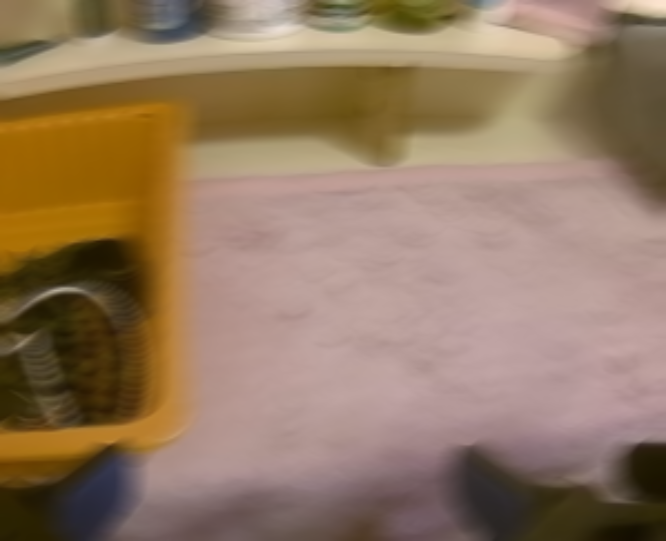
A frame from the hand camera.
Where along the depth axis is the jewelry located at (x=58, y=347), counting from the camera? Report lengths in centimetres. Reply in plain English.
Measured from the camera, the jewelry located at (x=58, y=347) is 26.1 cm away.
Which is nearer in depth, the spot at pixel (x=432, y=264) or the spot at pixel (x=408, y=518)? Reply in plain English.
Of the spot at pixel (x=408, y=518) and the spot at pixel (x=432, y=264), the one nearer the lens is the spot at pixel (x=408, y=518).
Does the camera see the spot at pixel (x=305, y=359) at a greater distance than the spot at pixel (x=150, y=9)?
no
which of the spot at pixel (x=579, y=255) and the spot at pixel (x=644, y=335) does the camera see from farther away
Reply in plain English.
Ranking the spot at pixel (x=579, y=255) and the spot at pixel (x=644, y=335) by depth, the farther comes out as the spot at pixel (x=579, y=255).
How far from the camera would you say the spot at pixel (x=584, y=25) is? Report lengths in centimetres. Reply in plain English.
The z-distance from the camera to the spot at pixel (x=584, y=25) is 47.6 cm.
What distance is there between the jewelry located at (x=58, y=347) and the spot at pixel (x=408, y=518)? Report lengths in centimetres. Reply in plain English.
Taking depth into account, the jewelry located at (x=58, y=347) and the spot at pixel (x=408, y=518) are 19.0 cm apart.
